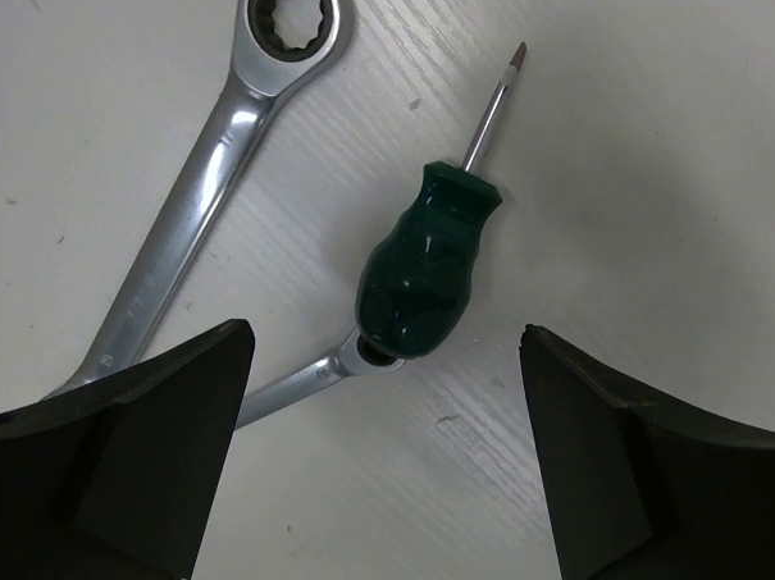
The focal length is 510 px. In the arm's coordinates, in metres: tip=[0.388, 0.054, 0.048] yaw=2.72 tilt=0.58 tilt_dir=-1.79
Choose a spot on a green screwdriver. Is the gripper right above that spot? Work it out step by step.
Green screwdriver: at (415, 284)
Where the gripper would land: (385, 324)
Error right in the image ≈ 0.009 m
Error up in the image ≈ 0.014 m
Image right, in the arm's axes = (cos(yaw), sin(yaw)) = (cos(2.72), sin(2.72)) = (-0.912, 0.409)
Image up, in the arm's axes = (-sin(yaw), cos(yaw)) = (-0.409, -0.912)
Move = error right × image right + error up × image up = 0.009 × (-0.912, 0.409) + 0.014 × (-0.409, -0.912) = (-0.014, -0.009) m
Goal = tip + move = (0.388, 0.054) + (-0.014, -0.009) = (0.374, 0.045) m
Length of the move = √((-0.014)² + (-0.009)²) = 0.017 m
Lined up (within 0.02 m)? 0.017 < 0.02, so yes
